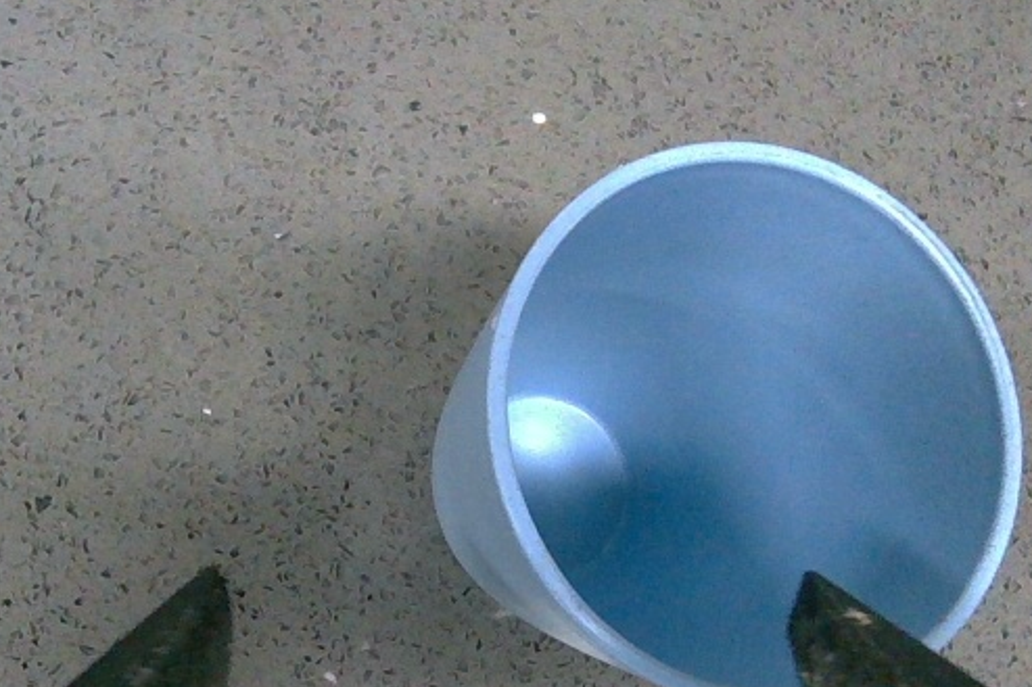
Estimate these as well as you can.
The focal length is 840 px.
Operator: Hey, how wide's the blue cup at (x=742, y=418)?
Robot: Around 77 mm, I'd say.
